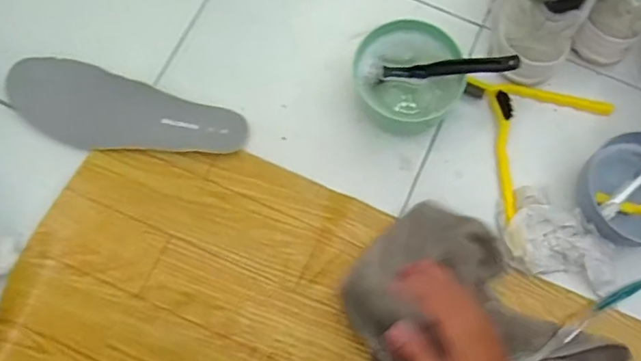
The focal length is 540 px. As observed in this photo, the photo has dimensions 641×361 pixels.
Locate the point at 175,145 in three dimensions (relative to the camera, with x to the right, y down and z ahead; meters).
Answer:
(-0.147, -0.036, 0.580)

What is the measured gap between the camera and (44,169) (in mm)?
581

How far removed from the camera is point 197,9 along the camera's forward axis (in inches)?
24.57

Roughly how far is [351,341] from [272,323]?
78mm

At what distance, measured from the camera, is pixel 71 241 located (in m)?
0.555

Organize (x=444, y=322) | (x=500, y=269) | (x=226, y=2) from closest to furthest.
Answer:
(x=444, y=322) < (x=500, y=269) < (x=226, y=2)

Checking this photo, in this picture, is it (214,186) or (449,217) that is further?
(214,186)

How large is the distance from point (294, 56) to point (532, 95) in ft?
0.862

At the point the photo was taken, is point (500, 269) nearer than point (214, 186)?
Yes

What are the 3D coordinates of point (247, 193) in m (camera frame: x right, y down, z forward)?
(-0.072, 0.013, 0.562)

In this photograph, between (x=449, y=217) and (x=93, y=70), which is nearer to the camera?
(x=449, y=217)

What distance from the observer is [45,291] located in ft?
1.773

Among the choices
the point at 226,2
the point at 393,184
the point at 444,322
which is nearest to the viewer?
the point at 444,322

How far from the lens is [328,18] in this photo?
0.610 metres

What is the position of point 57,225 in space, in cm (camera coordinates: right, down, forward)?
(-25.2, 4.4, 55.9)

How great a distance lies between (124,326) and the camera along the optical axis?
536 millimetres

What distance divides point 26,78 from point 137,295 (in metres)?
0.259

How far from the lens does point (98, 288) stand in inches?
21.45

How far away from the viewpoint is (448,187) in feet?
1.819

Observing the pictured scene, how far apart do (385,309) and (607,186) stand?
249 mm

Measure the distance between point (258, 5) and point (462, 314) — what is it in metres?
0.402

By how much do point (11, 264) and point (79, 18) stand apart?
0.271m

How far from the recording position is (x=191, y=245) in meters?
0.554
